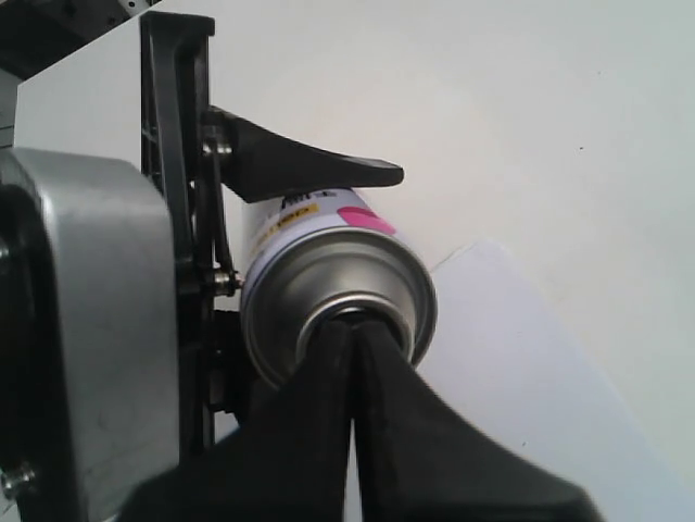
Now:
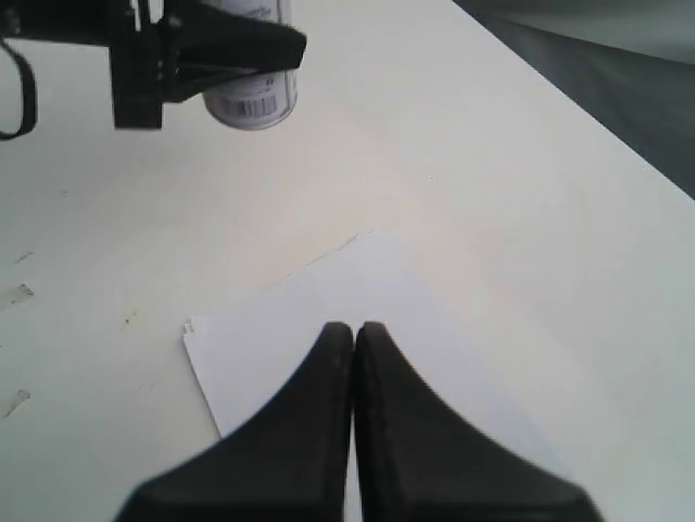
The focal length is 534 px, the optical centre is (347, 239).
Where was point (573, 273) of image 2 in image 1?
out of view
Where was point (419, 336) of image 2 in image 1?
[564, 432]
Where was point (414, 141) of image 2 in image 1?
[550, 89]
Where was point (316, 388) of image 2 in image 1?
on the gripper
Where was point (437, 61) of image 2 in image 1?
out of view
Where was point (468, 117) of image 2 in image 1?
[646, 36]
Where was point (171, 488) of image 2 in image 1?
on the gripper
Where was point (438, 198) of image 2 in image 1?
[594, 176]
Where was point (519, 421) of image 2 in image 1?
out of view
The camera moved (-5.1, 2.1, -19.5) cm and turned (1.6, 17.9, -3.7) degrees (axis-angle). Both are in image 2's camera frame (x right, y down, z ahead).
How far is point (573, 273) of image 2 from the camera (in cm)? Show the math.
Match in image 1: out of view, so can't triangulate
Depth by eye ≈ 50.5 cm
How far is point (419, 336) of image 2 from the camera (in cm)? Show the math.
Match in image 1: (564, 432)
Lens distortion: small
With the camera's turn undone = (564, 432) rotated by (-1.6, -17.9, 3.7) degrees = (375, 443)
Shift in y = 443 - 336 = 107 px
Pixels from centre = 443 - 239 = 204 px
Depth = (focal length * move down - pixels from centre * move ahead) / shift = (534 * 2.1 - 204 * (-19.5)) / 107 = (1121.4 - (-3978)) / 107 = 5099.4 / 107 = 47.7 cm
